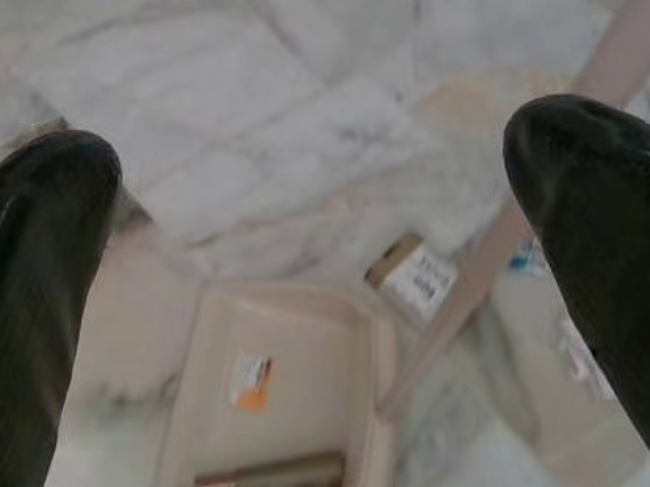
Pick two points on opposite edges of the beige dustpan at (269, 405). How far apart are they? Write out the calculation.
Real span ≈ 24.3 cm
Opposite edges: (177, 397), (380, 416)
Apparent span = √((380 − 177)² + (416 − 397)²) = 204 px
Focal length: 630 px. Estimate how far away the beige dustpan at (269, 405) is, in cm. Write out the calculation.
Depth = focal length × real span / apparent span = 630 × 24.3 / 204 = 75.0 cm
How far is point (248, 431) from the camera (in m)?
0.746
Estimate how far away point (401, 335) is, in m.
0.822
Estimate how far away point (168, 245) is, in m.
0.881
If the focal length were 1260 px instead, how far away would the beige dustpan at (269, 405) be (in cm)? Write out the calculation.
Depth = focal length × real span / apparent span = 1260 × 24.3 / 204 = 150.1 cm
